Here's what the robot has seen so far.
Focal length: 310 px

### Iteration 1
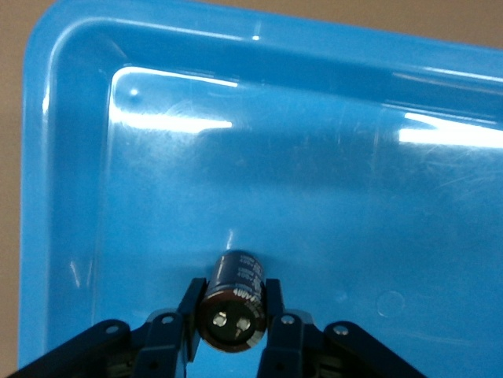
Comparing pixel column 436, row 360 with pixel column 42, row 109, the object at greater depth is pixel column 436, row 360.
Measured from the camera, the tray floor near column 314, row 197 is 16.6 cm away.
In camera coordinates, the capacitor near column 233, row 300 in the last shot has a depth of 12.7 cm.
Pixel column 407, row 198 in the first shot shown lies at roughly 16.5 cm from the camera.

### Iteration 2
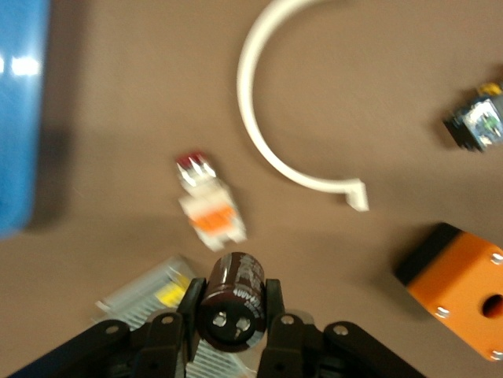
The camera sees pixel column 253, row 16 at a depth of 24.4 cm.
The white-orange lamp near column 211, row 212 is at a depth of 24.8 cm.
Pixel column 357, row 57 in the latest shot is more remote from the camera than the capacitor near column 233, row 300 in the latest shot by 12.6 cm.
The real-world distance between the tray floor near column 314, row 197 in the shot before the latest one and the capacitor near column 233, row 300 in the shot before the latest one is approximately 7.1 cm.
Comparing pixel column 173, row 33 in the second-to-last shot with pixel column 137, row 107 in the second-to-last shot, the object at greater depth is pixel column 137, row 107 in the second-to-last shot.
